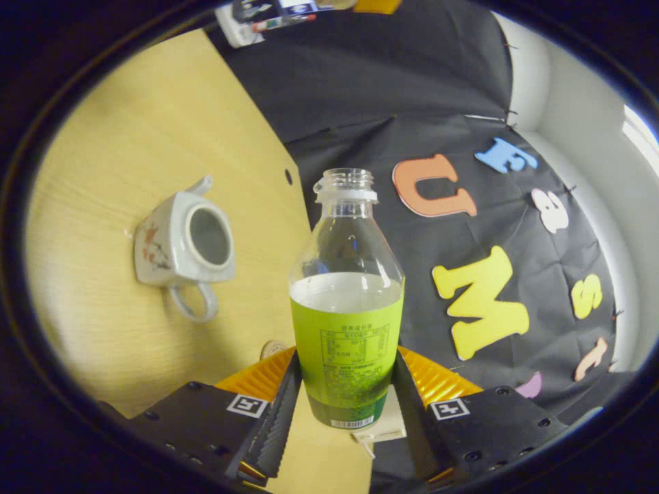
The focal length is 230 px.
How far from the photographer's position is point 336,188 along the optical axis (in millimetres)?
110

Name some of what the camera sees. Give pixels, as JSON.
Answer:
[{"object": "teapot", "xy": [182, 247]}, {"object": "coaster", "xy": [271, 348]}, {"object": "water bottle", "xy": [347, 302]}, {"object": "bench", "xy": [117, 171]}]

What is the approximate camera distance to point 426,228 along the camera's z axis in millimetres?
698

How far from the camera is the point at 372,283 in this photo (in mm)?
97

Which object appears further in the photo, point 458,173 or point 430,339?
point 458,173

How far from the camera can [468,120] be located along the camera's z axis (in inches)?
37.41

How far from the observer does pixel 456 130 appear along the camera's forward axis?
2.972ft

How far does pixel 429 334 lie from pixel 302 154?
981mm

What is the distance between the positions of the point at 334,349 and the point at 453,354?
61.6cm

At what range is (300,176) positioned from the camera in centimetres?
89.5

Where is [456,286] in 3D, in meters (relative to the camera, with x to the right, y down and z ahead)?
(0.392, 0.139, 0.591)

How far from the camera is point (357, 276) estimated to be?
97 mm

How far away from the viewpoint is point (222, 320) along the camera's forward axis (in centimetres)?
21.0

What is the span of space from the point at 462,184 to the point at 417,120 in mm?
535

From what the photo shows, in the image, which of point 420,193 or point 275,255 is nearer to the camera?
point 275,255

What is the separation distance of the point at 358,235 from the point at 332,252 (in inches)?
0.62

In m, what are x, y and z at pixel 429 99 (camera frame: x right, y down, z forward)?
(0.502, -0.907, 0.833)

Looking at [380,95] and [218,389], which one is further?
[380,95]
